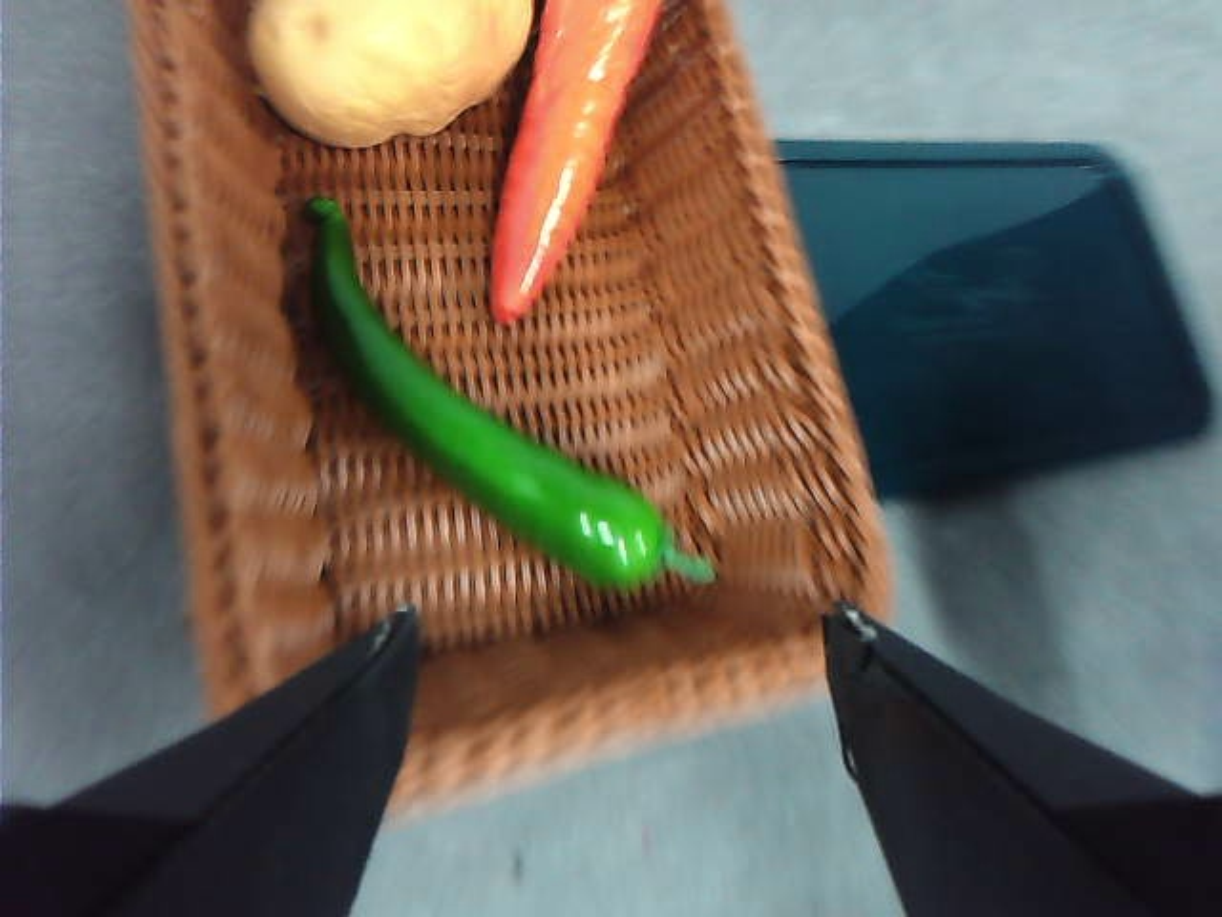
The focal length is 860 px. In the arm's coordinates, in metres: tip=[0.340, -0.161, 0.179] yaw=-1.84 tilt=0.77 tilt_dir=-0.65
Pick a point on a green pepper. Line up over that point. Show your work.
Green pepper: at (487, 461)
Where the gripper would land: (483, 697)
Error right in the picture ≈ -0.002 m
Error up in the picture ≈ 0.070 m
Picture right, in the arm's axes = (cos(yaw), sin(yaw)) = (cos(-1.84), sin(-1.84)) = (-0.266, -0.964)
Picture up, in the arm's axes = (-sin(yaw), cos(yaw)) = (0.964, -0.266)
Move = error right * picture right + error up * picture up = -0.002 * (-0.266, -0.964) + 0.070 * (0.964, -0.266) = (0.068, -0.017) m
Goal = tip + move = (0.340, -0.161) + (0.068, -0.017) = (0.408, -0.178) m
Distance to move = sqrt(0.068^2 + (-0.017)^2) = 0.070 m
Lined up before moving (within 0.02 m)? 0.070 >= 0.02, so no
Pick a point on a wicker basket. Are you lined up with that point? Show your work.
Wicker basket: at (783, 409)
Where the gripper would land: (483, 697)
Error right in the picture ≈ 0.095 m
Error up in the picture ≈ 0.096 m
Picture right, in the arm's axes = (cos(yaw), sin(yaw)) = (cos(-1.84), sin(-1.84)) = (-0.266, -0.964)
Picture up, in the arm's axes = (-sin(yaw), cos(yaw)) = (0.964, -0.266)
Move = error right * picture right + error up * picture up = 0.095 * (-0.266, -0.964) + 0.096 * (0.964, -0.266) = (0.067, -0.117) m
Goal = tip + move = (0.340, -0.161) + (0.067, -0.117) = (0.407, -0.278) m
Distance to move = sqrt(0.067^2 + (-0.117)^2) = 0.135 m
Lined up (within 0.02 m)? 0.135 >= 0.02, so no
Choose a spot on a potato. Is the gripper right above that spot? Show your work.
Potato: at (386, 63)
Where the gripper would land: (483, 697)
Error right in the picture ≈ -0.043 m
Error up in the picture ≈ 0.189 m
Picture right, in the arm's axes = (cos(yaw), sin(yaw)) = (cos(-1.84), sin(-1.84)) = (-0.266, -0.964)
Picture up, in the arm's axes = (-sin(yaw), cos(yaw)) = (0.964, -0.266)
Move = error right * picture right + error up * picture up = -0.043 * (-0.266, -0.964) + 0.189 * (0.964, -0.266) = (0.194, -0.009) m
Goal = tip + move = (0.340, -0.161) + (0.194, -0.009) = (0.534, -0.170) m
Distance to move = sqrt(0.194^2 + (-0.009)^2) = 0.194 m
Lined up (within 0.02 m)? 0.194 >= 0.02, so no
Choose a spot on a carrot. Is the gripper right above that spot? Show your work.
Carrot: at (568, 144)
Where the gripper would land: (483, 697)
Error right in the picture ≈ 0.018 m
Error up in the picture ≈ 0.183 m
Picture right, in the arm's axes = (cos(yaw), sin(yaw)) = (cos(-1.84), sin(-1.84)) = (-0.266, -0.964)
Picture up, in the arm's axes = (-sin(yaw), cos(yaw)) = (0.964, -0.266)
Move = error right * picture right + error up * picture up = 0.018 * (-0.266, -0.964) + 0.183 * (0.964, -0.266) = (0.172, -0.066) m
Goal = tip + move = (0.340, -0.161) + (0.172, -0.066) = (0.512, -0.227) m
Distance to move = sqrt(0.172^2 + (-0.066)^2) = 0.184 m
Lined up (within 0.02 m)? 0.184 >= 0.02, so no
